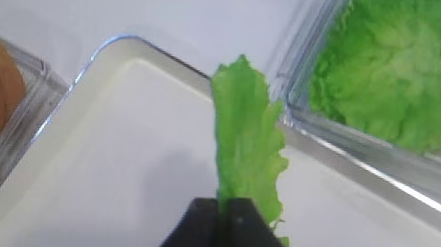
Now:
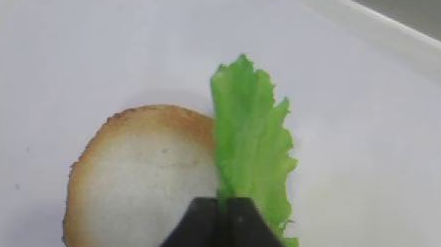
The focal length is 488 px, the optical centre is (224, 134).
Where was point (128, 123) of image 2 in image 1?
out of view
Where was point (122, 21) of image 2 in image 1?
[172, 173]
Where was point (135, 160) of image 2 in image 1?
out of view
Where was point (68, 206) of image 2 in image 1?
out of view
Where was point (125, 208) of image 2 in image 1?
out of view
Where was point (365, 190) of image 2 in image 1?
out of view
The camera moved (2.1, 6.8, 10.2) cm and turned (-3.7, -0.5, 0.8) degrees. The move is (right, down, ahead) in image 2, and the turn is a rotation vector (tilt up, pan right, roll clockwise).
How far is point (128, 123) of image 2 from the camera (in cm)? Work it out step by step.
In image 1: out of view, so can't triangulate
Depth by eye ≈ 23.6 cm
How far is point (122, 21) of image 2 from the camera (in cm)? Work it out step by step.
In image 1: (172, 173)
Lens distortion: small
With the camera's turn undone = (172, 173) rotated by (3.7, 0.5, -0.8) degrees = (177, 142)
Shift in y = 142 − 21 = 121 px
Pixels from centre = 142 − 134 = 8 px
Depth = (focal length × move down − pixels from centre × move ahead) / shift = (488 × 6.8 − 8 × 10.2) / 121 = (3318.4 − 81.6) / 121 = 3236.8 / 121 = 26.8 cm
